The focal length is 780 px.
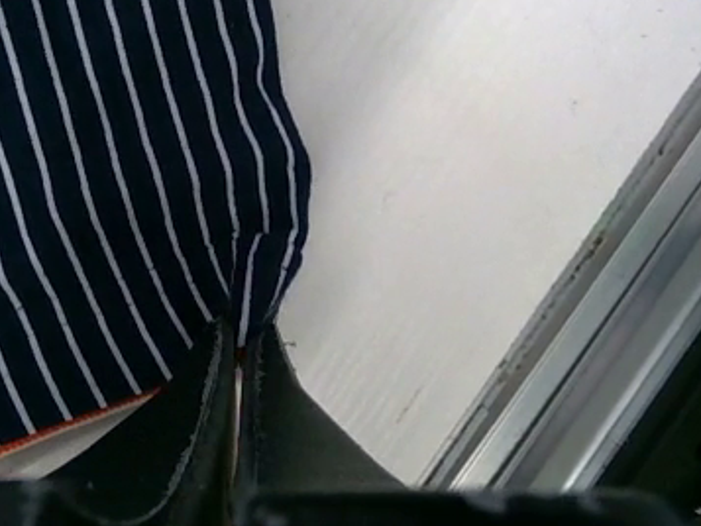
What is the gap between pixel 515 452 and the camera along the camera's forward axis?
0.205 metres

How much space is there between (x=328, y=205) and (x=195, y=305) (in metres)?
0.035

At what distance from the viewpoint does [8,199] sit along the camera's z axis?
5.23 inches

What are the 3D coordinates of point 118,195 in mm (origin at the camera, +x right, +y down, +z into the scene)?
(-43, -13, 141)

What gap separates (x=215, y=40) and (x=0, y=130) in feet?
0.139

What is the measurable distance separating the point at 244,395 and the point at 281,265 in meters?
0.054

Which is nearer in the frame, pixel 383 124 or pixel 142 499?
pixel 142 499

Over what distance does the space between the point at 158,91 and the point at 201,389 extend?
0.063 meters

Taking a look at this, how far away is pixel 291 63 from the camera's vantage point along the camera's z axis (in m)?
0.151

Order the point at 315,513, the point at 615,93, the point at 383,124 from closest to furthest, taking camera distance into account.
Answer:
1. the point at 315,513
2. the point at 383,124
3. the point at 615,93

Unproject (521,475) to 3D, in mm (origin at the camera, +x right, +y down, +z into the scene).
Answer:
(45, 56, 208)

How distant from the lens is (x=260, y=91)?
0.147 metres

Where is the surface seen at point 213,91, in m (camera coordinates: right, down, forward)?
(-0.026, -0.033, 0.144)

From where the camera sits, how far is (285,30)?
14.9 centimetres

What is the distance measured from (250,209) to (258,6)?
3.9 cm

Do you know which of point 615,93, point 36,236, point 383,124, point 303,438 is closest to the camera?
point 303,438

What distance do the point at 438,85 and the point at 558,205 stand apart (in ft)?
0.146

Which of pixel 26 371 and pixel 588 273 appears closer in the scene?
pixel 26 371

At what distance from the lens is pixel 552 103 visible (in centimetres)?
18.0

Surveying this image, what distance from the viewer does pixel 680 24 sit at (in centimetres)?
19.1

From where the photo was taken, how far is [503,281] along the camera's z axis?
186 millimetres

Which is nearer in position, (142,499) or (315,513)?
(315,513)

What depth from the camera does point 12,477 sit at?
0.149m
